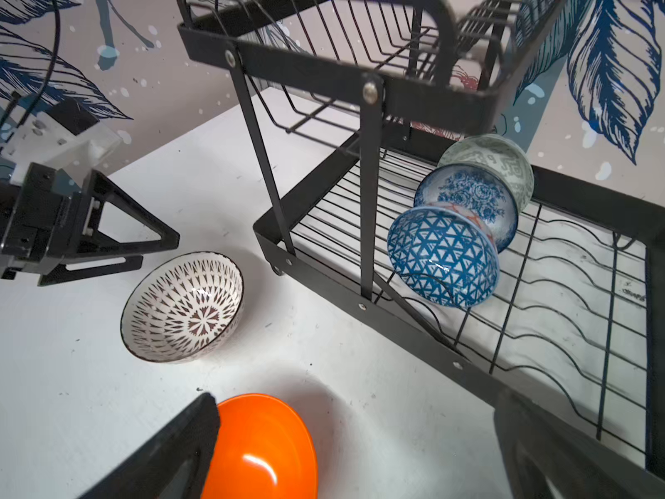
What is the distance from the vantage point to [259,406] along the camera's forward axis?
23.5 cm

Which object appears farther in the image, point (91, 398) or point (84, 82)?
point (84, 82)

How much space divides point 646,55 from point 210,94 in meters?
0.774

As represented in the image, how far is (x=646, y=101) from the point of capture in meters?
0.331

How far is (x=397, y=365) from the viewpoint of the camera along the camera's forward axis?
0.289 m

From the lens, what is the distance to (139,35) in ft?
1.765

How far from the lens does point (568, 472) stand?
58 mm

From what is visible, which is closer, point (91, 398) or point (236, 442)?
point (236, 442)

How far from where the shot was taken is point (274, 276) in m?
0.370

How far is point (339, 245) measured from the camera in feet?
1.248

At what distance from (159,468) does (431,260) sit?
0.850 feet

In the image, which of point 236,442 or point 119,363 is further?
point 119,363

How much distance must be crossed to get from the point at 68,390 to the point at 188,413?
1.090 feet

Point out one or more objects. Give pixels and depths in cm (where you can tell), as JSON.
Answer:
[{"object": "plain glossy orange bowl", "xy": [262, 449], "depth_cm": 24.6}, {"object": "grey-green patterned bowl", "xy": [506, 166]}, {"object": "blue-white floral bowl", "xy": [465, 194], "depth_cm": 31.0}]

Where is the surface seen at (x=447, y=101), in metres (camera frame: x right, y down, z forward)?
(0.048, -0.057, 0.111)

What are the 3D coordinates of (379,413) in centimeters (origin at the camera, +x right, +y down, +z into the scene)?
(4.6, 14.6, 26.5)

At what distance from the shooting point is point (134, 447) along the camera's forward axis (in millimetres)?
275

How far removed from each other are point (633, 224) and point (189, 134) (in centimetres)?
75.1
